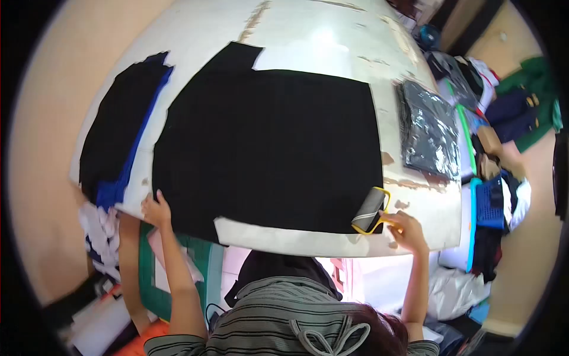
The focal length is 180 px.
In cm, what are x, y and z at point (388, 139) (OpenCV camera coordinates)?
(31.6, -11.2, 51.5)

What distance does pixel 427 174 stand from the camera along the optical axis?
494 millimetres

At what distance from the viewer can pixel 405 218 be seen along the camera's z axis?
328 mm

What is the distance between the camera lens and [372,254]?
0.436 metres

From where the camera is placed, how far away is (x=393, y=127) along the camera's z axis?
52.7 cm

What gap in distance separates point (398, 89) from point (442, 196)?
42.5cm

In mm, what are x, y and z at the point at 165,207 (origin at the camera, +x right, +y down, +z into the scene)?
(-334, 90, 410)

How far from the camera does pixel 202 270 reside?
724 mm

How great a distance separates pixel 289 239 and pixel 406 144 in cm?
45.2

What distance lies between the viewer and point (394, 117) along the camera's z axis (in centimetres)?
53.5

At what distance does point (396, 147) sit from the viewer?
508 mm

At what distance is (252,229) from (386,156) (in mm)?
439

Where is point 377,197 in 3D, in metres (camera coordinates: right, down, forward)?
(0.208, 0.054, 0.395)

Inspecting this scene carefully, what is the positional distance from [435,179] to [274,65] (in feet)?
2.293

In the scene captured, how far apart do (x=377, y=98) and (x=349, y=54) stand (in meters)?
0.259

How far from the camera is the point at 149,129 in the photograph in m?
0.494

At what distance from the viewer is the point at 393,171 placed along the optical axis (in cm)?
49.3
